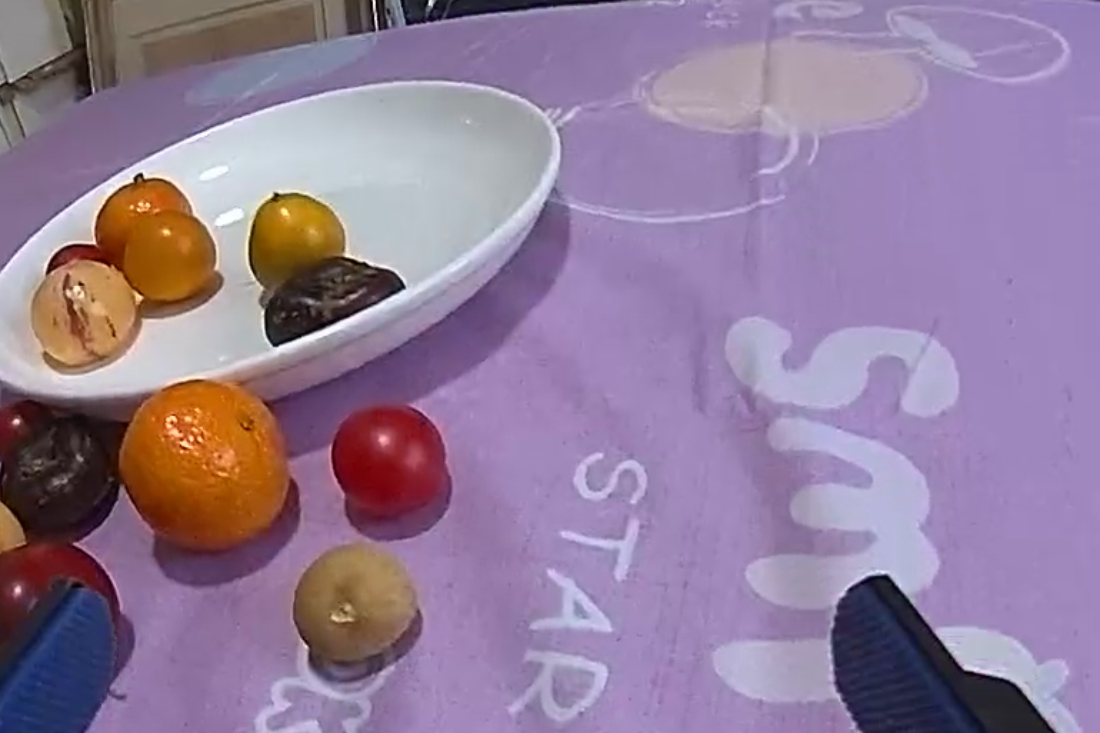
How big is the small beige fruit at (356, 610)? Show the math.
Real span ≈ 2.7 cm
Endpoints: (327, 550), (378, 653)
Span in the image = √((378 − 327)² + (653 − 550)²) = 115 px
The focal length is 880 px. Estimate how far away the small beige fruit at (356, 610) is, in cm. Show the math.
Distance from the camera = focal length × real span / span in the image = 880 × 2.7 / 115 = 20.7 cm
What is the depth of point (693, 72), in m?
0.490
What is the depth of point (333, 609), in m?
0.193
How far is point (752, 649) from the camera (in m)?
0.183
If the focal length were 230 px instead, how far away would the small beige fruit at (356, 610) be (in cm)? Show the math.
Distance from the camera = focal length × real span / span in the image = 230 × 2.7 / 115 = 5.4 cm
